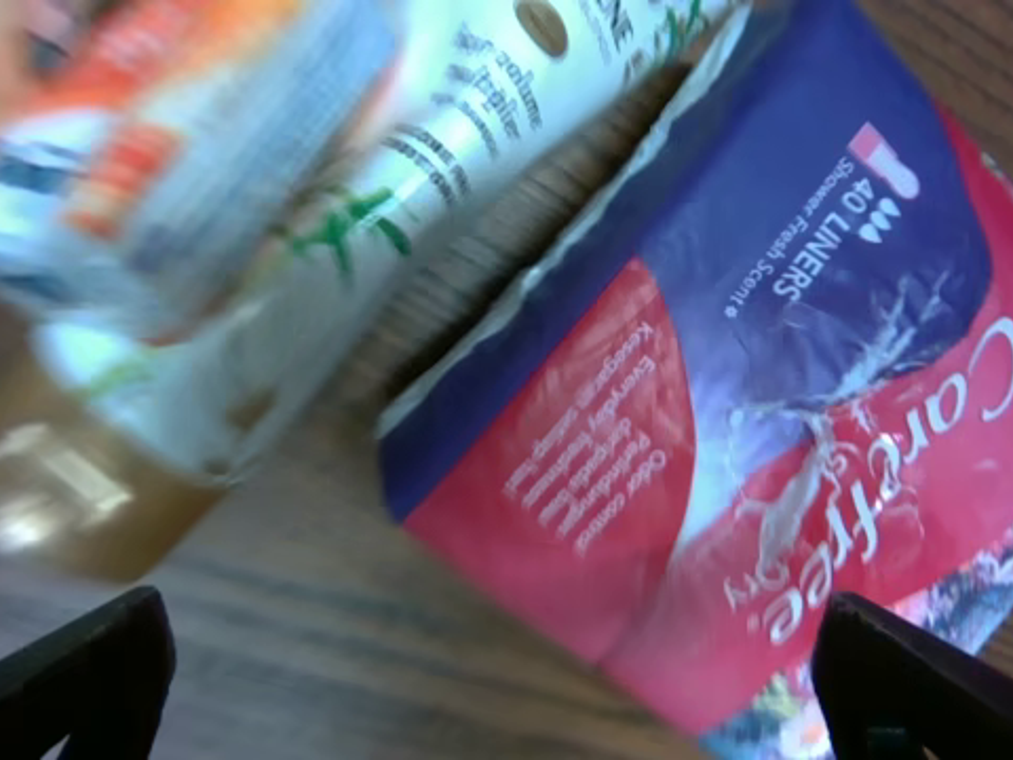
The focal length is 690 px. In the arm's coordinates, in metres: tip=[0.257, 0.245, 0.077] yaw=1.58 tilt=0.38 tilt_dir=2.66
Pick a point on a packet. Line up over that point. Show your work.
Packet: at (803, 393)
Where the gripper would land: (462, 564)
Gap right in the picture ≈ 0.059 m
Gap up in the picture ≈ 0.029 m
Picture right, in the arm's axes = (cos(yaw), sin(yaw)) = (cos(1.58), sin(1.58)) = (-0.009, 1.000)
Picture up, in the arm's axes = (-sin(yaw), cos(yaw)) = (-1.000, -0.009)
Move = gap right · picture right + gap up · picture up = 0.059 · (-0.009, 1.000) + 0.029 · (-1.000, -0.009) = (-0.030, 0.059) m
New position = tip + move = (0.257, 0.245) + (-0.030, 0.059) = (0.227, 0.304) m
Distance to move = √((-0.030)² + 0.059²) = 0.066 m
Lined up before moving (within 0.02 m)? 0.066 ≥ 0.02, so no
